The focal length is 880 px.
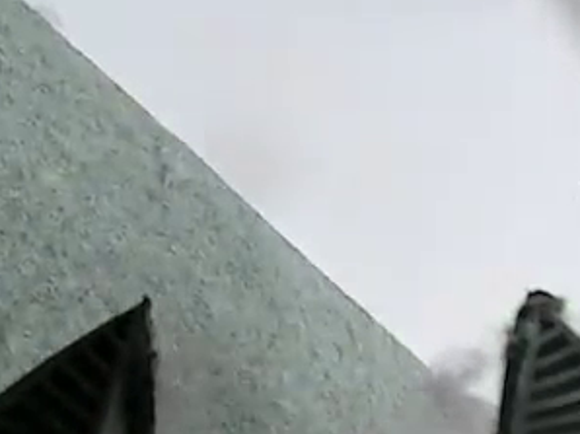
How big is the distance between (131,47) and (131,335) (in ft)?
1.130

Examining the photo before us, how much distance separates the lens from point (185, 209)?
17.11 inches

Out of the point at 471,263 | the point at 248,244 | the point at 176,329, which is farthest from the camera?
the point at 471,263

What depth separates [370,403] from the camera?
1.587ft

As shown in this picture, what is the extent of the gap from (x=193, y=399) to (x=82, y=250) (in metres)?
0.074

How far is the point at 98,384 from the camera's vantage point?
11.0 cm

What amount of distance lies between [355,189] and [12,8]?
0.695ft

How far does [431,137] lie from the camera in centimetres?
48.7

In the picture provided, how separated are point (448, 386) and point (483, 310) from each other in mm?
68

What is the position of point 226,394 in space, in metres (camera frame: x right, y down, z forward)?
(-0.027, 0.074, 0.368)

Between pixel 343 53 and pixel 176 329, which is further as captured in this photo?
pixel 343 53

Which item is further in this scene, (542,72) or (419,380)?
(419,380)

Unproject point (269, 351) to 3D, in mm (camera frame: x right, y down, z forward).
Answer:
(-10, 64, 422)

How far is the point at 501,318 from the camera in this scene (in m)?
0.570

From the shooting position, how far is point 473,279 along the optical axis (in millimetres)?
549

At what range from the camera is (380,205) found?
51.2 centimetres

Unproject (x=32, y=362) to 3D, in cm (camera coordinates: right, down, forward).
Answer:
(-8.4, 4.8, 28.0)

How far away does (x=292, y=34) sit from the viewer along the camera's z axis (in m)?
0.445

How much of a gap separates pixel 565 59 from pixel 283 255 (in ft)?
0.592

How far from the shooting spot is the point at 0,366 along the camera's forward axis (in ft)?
0.875

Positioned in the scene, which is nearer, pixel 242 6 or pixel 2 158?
pixel 2 158

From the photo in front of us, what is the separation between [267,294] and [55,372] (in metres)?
0.348

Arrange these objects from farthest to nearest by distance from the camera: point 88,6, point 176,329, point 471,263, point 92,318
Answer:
point 471,263
point 88,6
point 176,329
point 92,318
